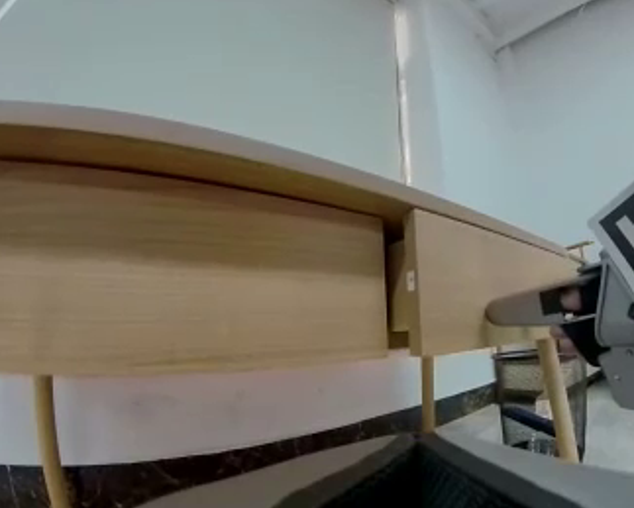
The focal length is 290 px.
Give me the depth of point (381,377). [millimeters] Somewhere near 770 millimeters.
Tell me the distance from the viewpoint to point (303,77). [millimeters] Looks like 1205 millimeters.
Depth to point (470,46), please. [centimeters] It's 180.8 centimeters away.
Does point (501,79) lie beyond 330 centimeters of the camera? nope
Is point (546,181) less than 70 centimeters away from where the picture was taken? nope
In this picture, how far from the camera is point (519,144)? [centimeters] The depth is 183.7 centimeters.
